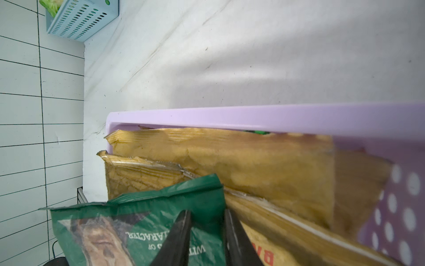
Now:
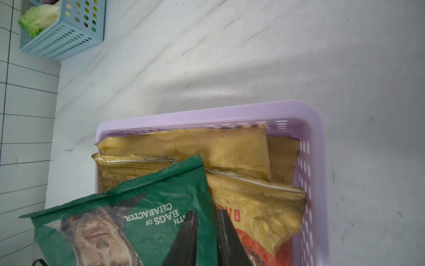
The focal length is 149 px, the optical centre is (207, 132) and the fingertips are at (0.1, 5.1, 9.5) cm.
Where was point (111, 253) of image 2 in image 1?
[116, 264]
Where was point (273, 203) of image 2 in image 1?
out of view
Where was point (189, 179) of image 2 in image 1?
[201, 204]
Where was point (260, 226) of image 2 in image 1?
out of view
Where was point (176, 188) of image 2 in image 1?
[183, 213]
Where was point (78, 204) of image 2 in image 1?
[85, 206]
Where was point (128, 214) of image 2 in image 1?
[129, 231]
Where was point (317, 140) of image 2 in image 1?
out of view
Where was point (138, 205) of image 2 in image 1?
[139, 225]
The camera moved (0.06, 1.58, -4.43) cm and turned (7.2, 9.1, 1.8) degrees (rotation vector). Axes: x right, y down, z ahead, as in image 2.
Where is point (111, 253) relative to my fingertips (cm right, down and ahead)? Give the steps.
Same point in image 1: (116, 264)
Lens distortion: small
Corrected for the turn = (116, 264) rotated by (-7.2, -9.1, -1.8) degrees = (68, 328)
Disparity in y = 328 - 253 = 75 px
Pixels from centre = 328 - 132 = 196 px
Depth = (focal length × move down - pixels from centre × move ahead) / disparity = (149 × 1.58 - 196 × (-4.43)) / 75 = (235.42 - (-868.28)) / 75 = 1103.7 / 75 = 14.7 cm
Right of the camera ≈ -9.5 cm
Down from the camera ≈ 11.2 cm
From the fingertips = (right, down, depth) - fingertips = (-9.5, 11.2, 14.7) - (0.1, 5.1, 9.5) = (-9.6, 6.1, 5.2) cm
Between the fingers? no
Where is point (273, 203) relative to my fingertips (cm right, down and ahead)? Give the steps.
Same point in image 1: out of view, so can't triangulate
Depth by eye ≈ 11.0 cm
Right of the camera ≈ 4.9 cm
Down from the camera ≈ 4.9 cm
From the fingertips = (right, down, depth) - fingertips = (4.9, 4.9, 11.0) - (0.1, 5.1, 9.5) = (4.8, -0.2, 1.5) cm
Between the fingers? maybe
